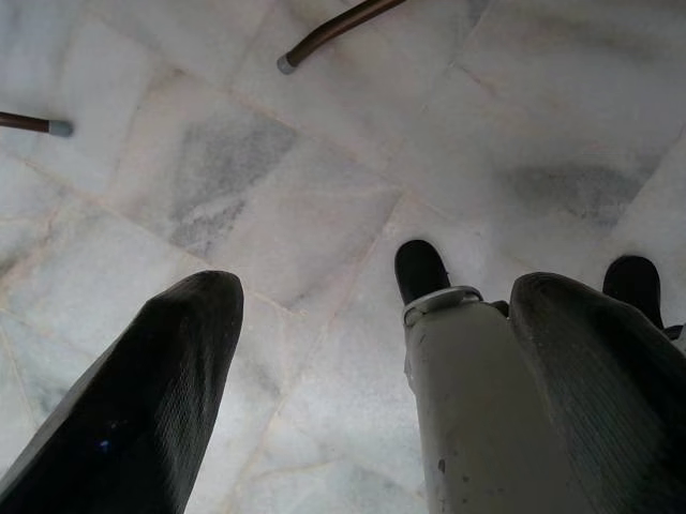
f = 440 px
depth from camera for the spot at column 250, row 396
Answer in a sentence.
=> The spot at column 250, row 396 has a depth from the camera of 684 millimeters.
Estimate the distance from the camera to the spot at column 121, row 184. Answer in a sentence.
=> From the lens, the spot at column 121, row 184 is about 700 millimeters away.
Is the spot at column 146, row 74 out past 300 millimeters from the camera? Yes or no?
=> Yes
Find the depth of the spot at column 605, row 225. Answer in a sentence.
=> The z-distance from the camera to the spot at column 605, row 225 is 618 millimeters.
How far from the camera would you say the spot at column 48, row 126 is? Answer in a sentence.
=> Along the camera's viewing axis, the spot at column 48, row 126 is 681 millimeters out.
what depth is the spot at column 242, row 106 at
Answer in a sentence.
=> The picture puts the spot at column 242, row 106 at a depth of 673 millimeters.
